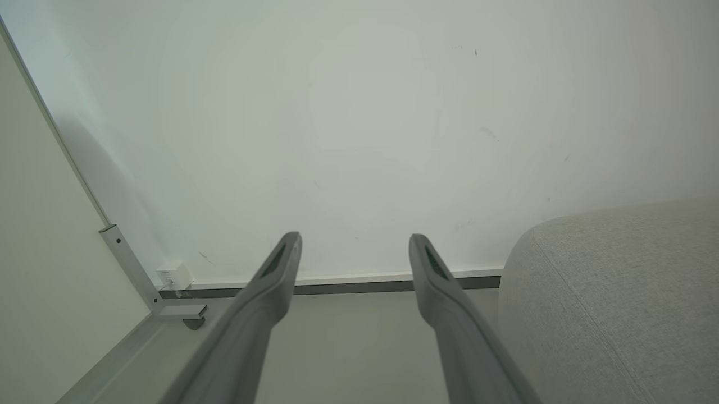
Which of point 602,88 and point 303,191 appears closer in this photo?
point 602,88

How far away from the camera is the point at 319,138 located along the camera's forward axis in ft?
2.163

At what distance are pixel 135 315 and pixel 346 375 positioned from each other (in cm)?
66.1

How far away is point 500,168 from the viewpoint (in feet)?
2.012

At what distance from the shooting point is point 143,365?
770mm

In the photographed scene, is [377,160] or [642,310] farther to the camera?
[377,160]

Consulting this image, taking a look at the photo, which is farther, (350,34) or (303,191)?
(303,191)

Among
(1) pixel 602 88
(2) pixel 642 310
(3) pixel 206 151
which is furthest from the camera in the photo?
(3) pixel 206 151

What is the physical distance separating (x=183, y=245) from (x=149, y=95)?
46.3 cm

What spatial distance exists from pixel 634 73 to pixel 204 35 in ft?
2.888

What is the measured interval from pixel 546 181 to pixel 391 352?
530 mm

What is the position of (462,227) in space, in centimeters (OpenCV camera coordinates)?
(26.3, 0.8, 69.7)

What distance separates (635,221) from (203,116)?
0.868m

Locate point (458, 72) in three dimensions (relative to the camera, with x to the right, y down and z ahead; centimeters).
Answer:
(19.9, -30.5, 54.3)

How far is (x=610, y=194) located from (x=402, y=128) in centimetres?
48.7

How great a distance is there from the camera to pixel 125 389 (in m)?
0.703

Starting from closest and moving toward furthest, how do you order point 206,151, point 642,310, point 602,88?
point 642,310 → point 602,88 → point 206,151

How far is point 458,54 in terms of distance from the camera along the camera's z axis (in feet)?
1.734

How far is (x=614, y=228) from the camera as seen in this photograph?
33.9 cm

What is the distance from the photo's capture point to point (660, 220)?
1.046 feet

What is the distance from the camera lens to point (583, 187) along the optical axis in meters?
0.597

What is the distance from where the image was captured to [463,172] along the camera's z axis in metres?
0.633

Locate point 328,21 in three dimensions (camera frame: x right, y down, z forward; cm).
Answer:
(-6.1, -40.9, 54.3)
